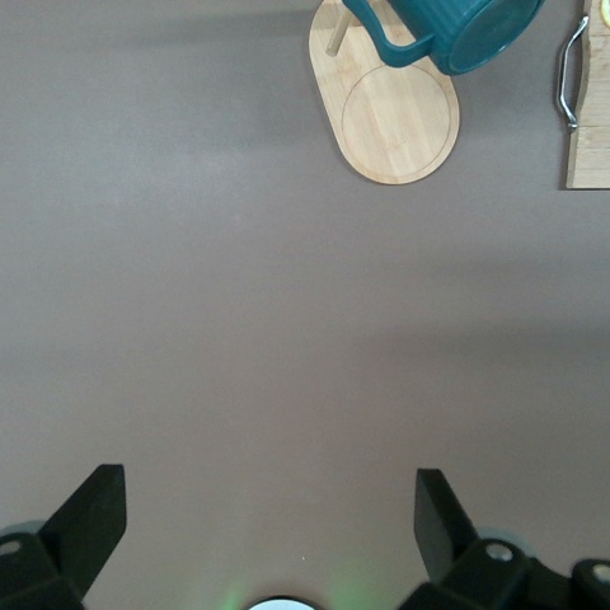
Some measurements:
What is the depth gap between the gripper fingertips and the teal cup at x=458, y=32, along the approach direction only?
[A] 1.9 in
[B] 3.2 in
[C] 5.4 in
[C]
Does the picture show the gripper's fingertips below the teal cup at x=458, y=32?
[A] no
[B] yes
[B]
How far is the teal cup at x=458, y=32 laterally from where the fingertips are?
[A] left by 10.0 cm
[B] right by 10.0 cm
[B]
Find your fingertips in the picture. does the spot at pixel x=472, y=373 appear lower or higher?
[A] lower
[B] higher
[B]
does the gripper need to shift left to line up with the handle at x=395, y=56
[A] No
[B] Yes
[A]
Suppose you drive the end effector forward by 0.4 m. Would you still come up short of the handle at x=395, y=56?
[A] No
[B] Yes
[A]
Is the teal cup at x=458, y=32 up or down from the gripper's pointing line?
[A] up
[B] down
[A]
